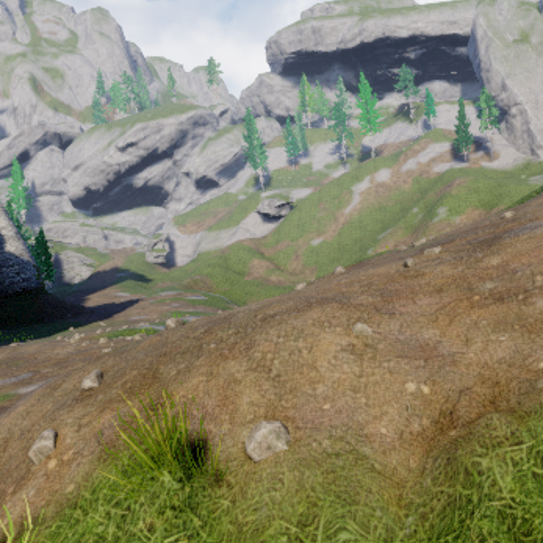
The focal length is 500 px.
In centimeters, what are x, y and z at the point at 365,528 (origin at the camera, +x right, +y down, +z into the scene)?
(59, 155, 315)

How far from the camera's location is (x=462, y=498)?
2.99m

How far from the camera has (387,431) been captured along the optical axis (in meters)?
3.68

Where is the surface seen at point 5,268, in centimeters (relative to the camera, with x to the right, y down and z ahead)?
(-2011, -50, 4244)

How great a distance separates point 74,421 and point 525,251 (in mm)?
5069

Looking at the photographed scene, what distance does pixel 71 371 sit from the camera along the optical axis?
6.34 m

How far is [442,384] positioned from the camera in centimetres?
380

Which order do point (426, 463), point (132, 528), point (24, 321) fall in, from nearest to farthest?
point (426, 463) < point (132, 528) < point (24, 321)

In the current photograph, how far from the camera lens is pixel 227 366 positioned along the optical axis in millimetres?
4447

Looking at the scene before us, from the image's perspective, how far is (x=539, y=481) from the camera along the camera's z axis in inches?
109

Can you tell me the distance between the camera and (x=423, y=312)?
485cm

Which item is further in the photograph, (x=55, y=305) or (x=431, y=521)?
(x=55, y=305)

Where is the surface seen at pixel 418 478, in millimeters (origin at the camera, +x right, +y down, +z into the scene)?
(999, 1368, 3366)

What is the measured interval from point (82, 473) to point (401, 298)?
128 inches

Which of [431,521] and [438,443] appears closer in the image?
[431,521]

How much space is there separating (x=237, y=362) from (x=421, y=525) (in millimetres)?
1983

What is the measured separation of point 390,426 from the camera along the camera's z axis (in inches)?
146

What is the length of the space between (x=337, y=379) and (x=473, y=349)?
3.91 feet

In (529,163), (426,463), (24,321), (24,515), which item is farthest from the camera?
(529,163)

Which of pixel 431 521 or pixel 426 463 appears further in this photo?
pixel 426 463

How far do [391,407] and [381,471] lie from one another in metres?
0.51

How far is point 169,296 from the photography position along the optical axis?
47.9 m

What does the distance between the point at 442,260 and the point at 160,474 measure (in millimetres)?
4291
